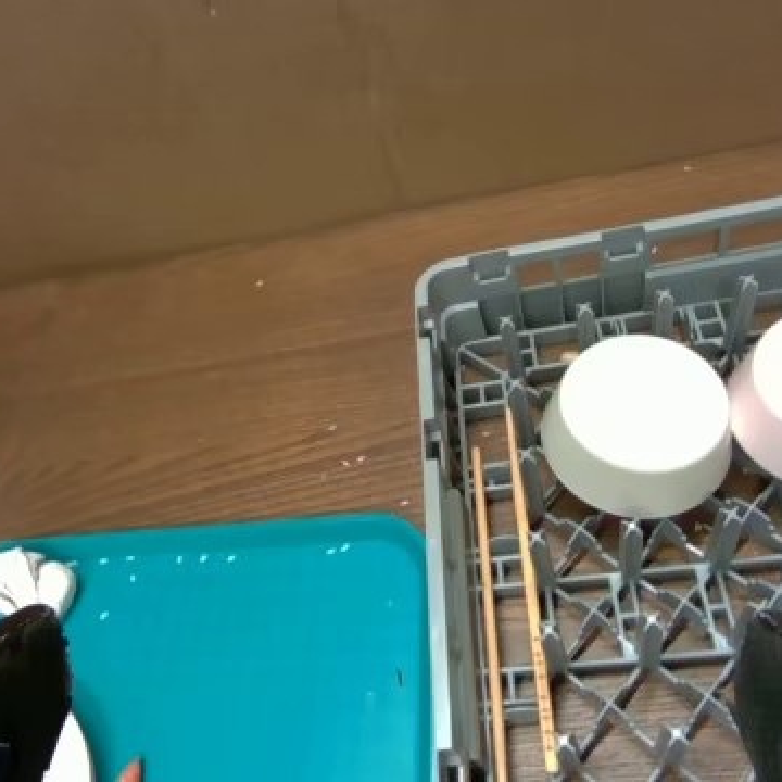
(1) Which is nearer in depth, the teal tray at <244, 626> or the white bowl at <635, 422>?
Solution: the white bowl
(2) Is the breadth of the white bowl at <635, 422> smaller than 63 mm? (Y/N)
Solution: N
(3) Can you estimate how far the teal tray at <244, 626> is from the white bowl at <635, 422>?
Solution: 12.0 in
